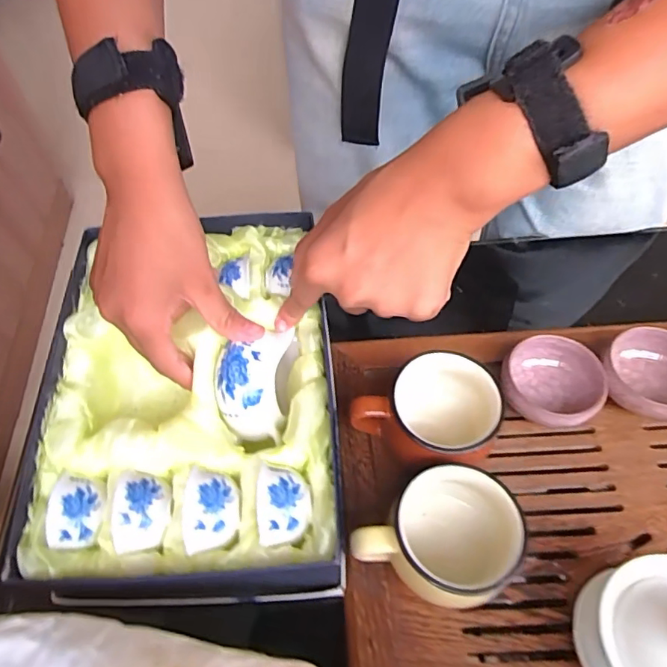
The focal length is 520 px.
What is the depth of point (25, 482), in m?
0.322
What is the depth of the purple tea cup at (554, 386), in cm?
36.5
